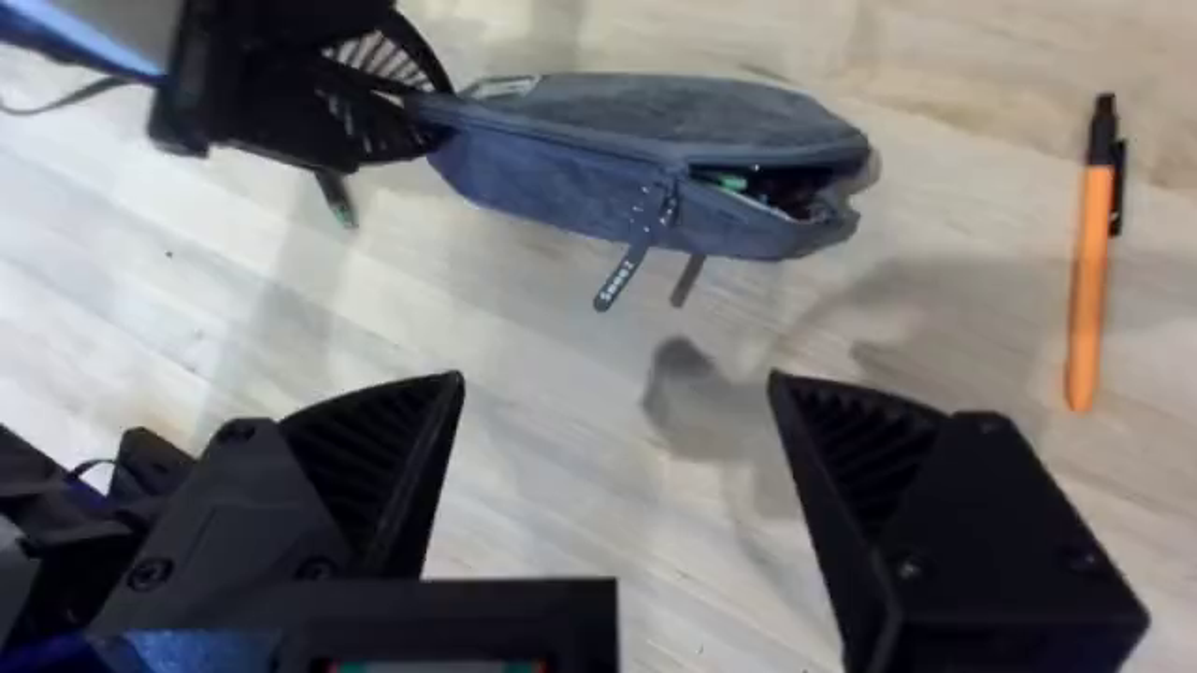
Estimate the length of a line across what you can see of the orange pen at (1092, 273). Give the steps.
Actual size ≈ 14.3 cm
Edges: (1078, 411), (1112, 94)
Size in pixels = √((1112 − 1078)² + (411 − 94)²) = 319 px
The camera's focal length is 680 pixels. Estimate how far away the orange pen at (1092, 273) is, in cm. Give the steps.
Distance from the camera = focal length × actual size / size in pixels = 680 × 14.3 / 319 = 30.5 cm
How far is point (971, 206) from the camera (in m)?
0.332
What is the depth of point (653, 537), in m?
0.393
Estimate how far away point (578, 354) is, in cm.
40.4
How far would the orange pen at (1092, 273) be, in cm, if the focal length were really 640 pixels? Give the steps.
Distance from the camera = focal length × actual size / size in pixels = 640 × 14.3 / 319 = 28.7 cm
